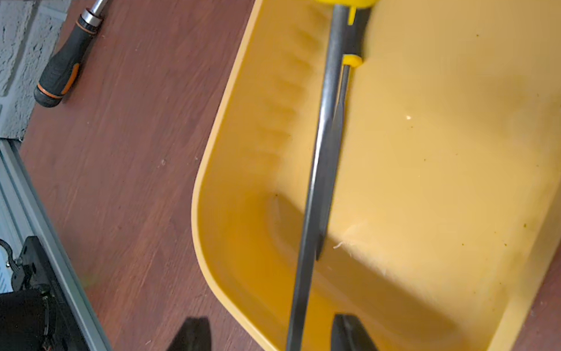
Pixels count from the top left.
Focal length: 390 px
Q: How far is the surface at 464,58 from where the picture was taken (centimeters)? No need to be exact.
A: It's about 20 centimeters away.
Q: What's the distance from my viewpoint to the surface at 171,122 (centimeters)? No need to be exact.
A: Roughly 36 centimeters from the viewpoint.
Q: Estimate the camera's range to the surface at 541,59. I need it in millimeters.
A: 181 millimeters, roughly.
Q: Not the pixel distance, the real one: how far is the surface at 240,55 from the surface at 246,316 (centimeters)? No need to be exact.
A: Around 13 centimeters.
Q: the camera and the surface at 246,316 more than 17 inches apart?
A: nope
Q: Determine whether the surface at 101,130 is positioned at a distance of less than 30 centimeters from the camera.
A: nope
